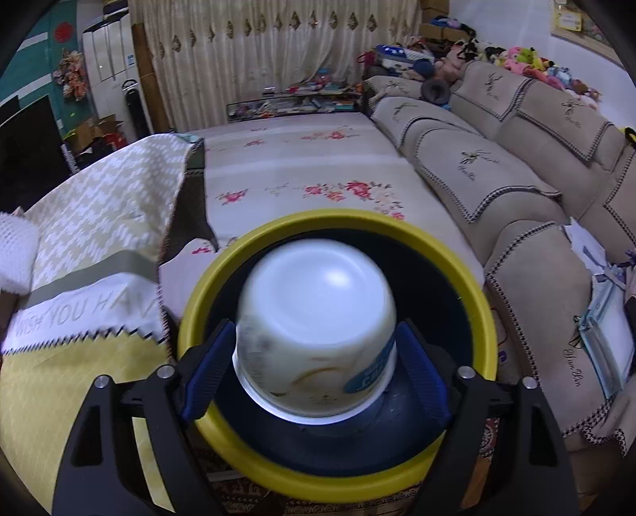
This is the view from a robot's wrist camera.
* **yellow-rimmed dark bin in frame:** yes
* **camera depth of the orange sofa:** not in the image
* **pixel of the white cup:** (318,334)
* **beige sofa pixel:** (517,191)
